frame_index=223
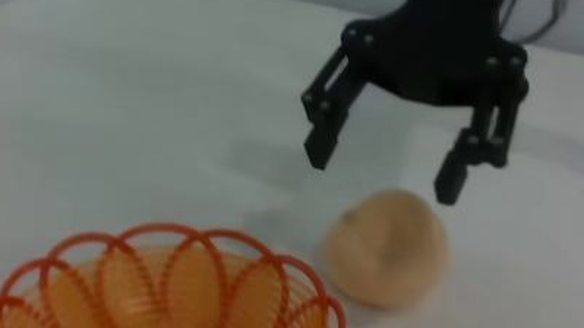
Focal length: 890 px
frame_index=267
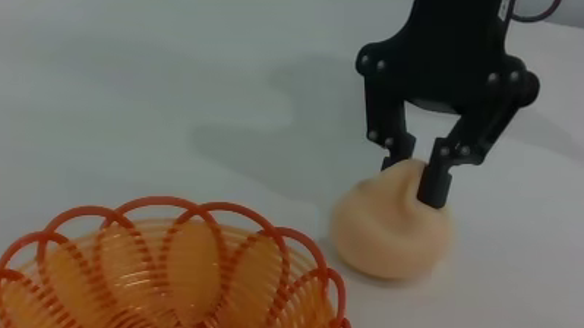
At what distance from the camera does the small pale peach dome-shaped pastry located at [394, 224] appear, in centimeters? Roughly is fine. 44
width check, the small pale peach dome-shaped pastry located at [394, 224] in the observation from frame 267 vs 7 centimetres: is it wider no
